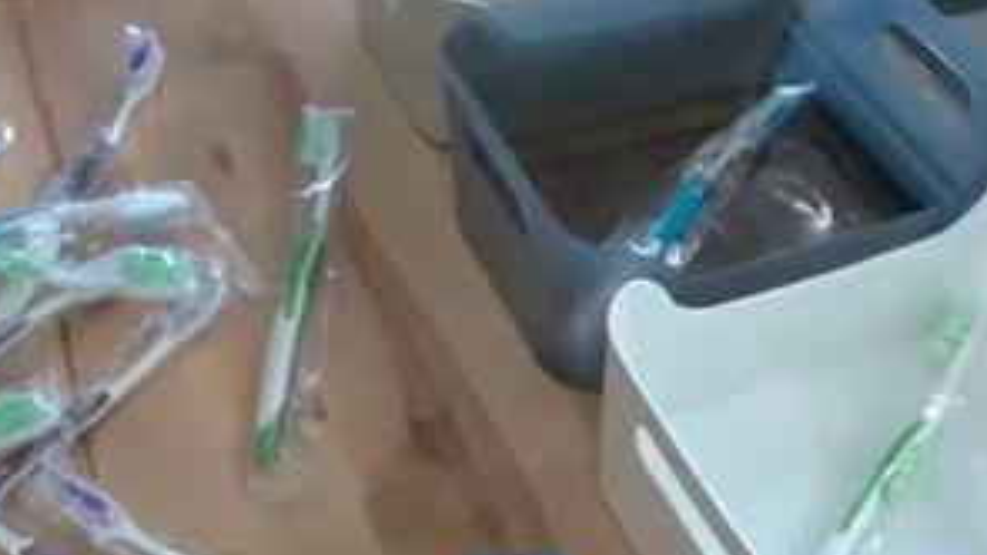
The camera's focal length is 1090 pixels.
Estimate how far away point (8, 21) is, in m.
0.545
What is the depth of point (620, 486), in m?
0.365
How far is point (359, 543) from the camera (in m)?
0.371
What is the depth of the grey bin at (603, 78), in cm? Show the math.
Physical span ≈ 20.7 cm
Opposite edges: (467, 233), (942, 16)
Apparent span = sqrt((942 - 467)^2 + (233 - 16)^2) = 522 px
Distance from the camera = focal length * physical span / apparent span = 1090 * 20.7 / 522 = 43.2 cm
